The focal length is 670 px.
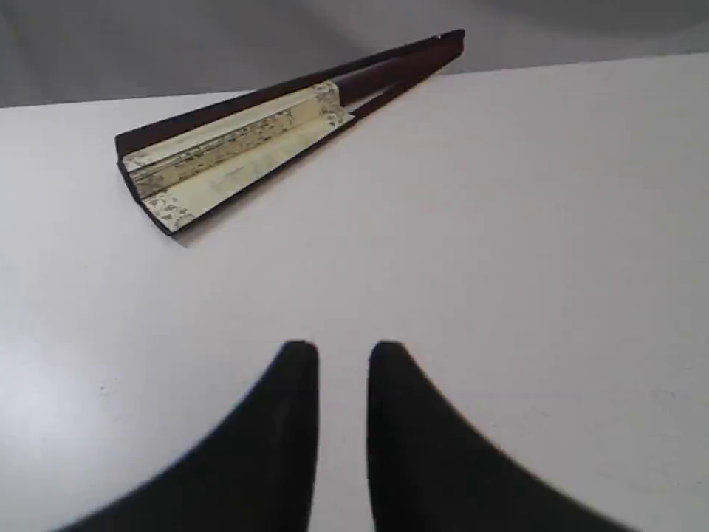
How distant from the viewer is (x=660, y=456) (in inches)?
15.41

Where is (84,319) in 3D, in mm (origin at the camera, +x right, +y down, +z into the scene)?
(-191, 38, 478)

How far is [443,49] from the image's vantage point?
61.7 centimetres

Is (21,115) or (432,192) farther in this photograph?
(21,115)

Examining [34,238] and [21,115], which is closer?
[34,238]

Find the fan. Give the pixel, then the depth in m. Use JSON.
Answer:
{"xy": [233, 147], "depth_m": 0.559}

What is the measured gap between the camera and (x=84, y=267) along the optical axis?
0.507 metres

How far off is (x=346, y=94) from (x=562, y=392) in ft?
1.038

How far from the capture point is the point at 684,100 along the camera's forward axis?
0.573 metres

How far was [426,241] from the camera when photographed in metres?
0.496

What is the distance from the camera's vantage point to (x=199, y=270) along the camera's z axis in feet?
1.631

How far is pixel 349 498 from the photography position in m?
0.390

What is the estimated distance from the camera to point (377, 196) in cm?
52.9

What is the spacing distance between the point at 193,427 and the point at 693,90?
491mm

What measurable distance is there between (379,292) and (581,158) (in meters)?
0.206

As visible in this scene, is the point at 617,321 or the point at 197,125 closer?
the point at 617,321

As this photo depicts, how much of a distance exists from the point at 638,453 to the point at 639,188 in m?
0.213

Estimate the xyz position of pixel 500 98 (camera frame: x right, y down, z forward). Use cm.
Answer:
(13.0, -14.9, 59.4)
